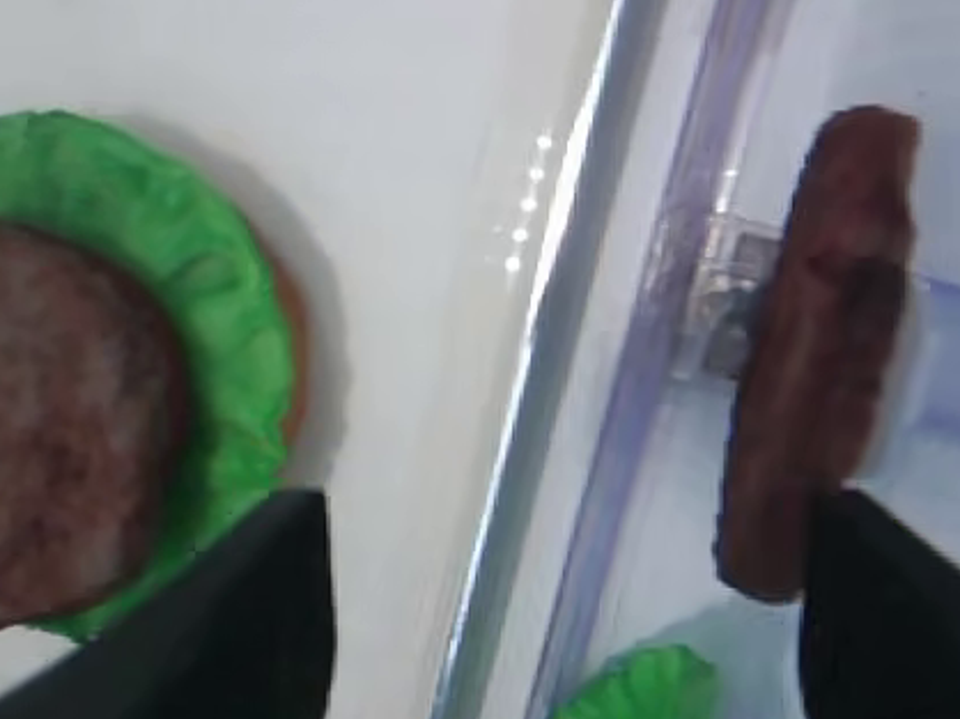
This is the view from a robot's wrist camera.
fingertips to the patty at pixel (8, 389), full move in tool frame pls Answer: Left 11.7 centimetres, then down 3.0 centimetres, then forward 11.2 centimetres
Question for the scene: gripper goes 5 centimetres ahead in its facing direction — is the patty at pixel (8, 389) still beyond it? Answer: Yes
